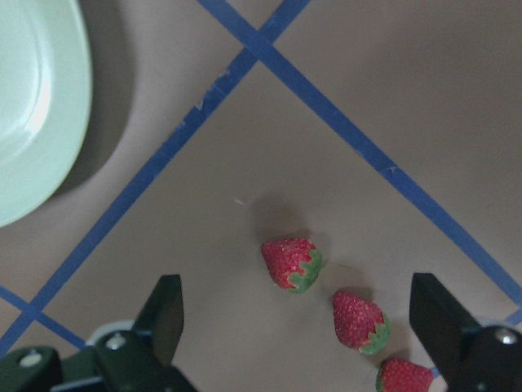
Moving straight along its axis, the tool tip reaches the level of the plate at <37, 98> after 2 inches.
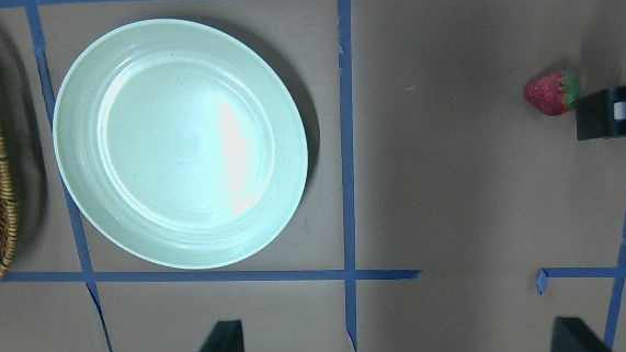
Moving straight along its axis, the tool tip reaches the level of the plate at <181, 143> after 10 inches.
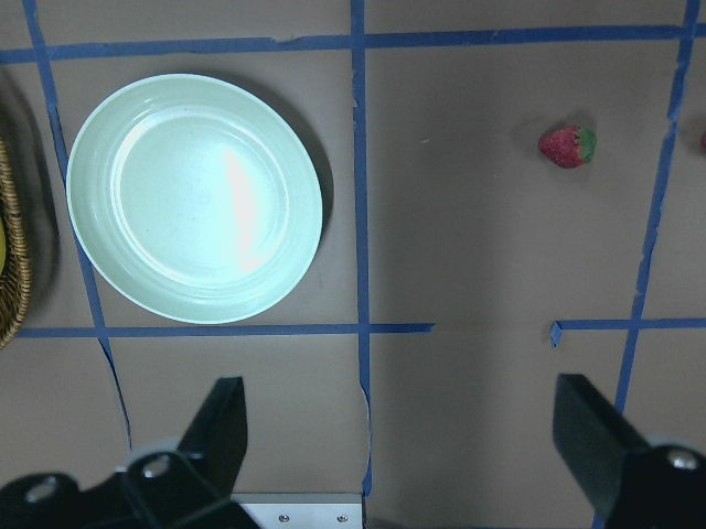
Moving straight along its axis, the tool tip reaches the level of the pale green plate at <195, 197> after 11 inches.
